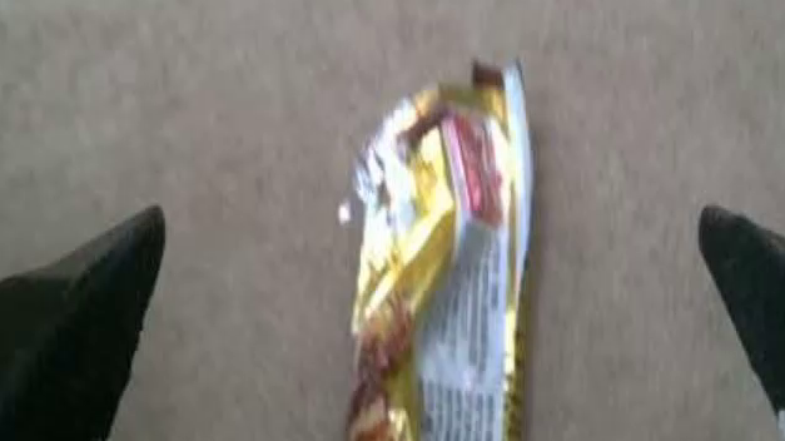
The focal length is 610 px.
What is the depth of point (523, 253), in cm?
20.7
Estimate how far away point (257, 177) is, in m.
0.244
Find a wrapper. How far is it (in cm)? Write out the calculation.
Location: (440, 335)
Opposite edges: (353, 338), (522, 345)
Apparent size = √((522 - 353)² + (345 - 338)²) = 169 px
Real size ≈ 5.5 cm
Depth = focal length · real size / apparent size = 610 · 5.5 / 169 = 19.9 cm
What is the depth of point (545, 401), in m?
0.208
